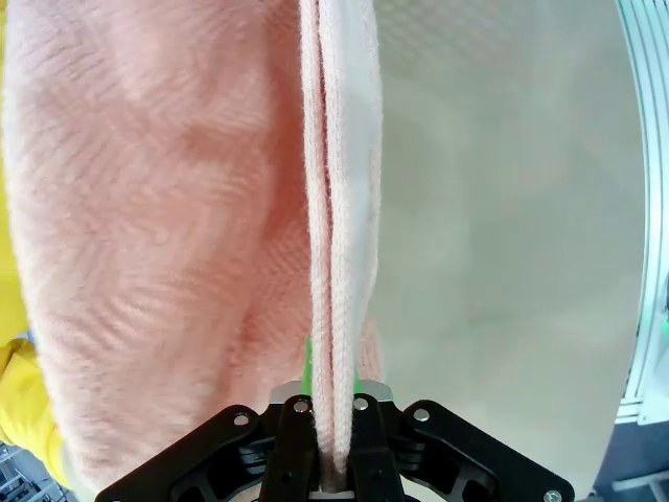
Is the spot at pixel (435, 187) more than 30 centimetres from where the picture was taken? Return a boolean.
true

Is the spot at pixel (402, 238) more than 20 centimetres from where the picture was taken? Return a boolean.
true

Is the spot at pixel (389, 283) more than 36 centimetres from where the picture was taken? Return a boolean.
true

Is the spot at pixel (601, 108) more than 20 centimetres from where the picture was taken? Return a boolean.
true

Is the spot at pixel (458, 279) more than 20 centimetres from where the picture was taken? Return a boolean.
true

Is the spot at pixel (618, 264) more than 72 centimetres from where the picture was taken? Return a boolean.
false

